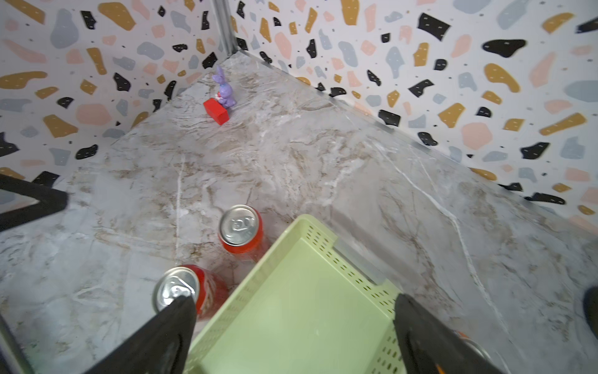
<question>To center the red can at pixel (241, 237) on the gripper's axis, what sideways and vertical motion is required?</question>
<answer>In the end effector's frame, pointing the fingers straight at the red can at pixel (241, 237) calls for a shift of 7.2 centimeters left and 9.4 centimeters down.</answer>
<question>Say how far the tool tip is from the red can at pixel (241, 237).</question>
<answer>The gap from the gripper tips to the red can at pixel (241, 237) is around 19.8 centimeters.</answer>
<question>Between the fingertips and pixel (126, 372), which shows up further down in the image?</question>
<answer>In the image, pixel (126, 372) appears further down.</answer>
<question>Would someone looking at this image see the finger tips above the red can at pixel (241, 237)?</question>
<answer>No.</answer>
